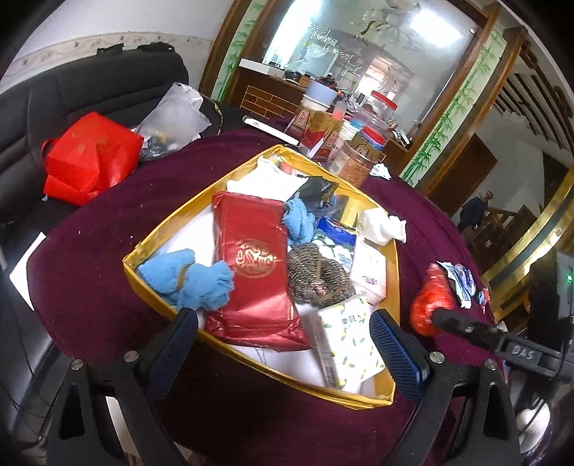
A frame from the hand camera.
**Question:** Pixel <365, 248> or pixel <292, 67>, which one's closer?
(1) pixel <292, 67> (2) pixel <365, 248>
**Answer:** 2

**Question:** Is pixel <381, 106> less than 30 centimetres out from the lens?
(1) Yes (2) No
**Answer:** 2

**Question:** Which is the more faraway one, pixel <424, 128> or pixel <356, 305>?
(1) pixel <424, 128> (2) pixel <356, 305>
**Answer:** 1

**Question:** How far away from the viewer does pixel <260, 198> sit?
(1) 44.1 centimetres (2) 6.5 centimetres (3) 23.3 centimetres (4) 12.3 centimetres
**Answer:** 3

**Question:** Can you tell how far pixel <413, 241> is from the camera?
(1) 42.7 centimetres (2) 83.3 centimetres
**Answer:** 1

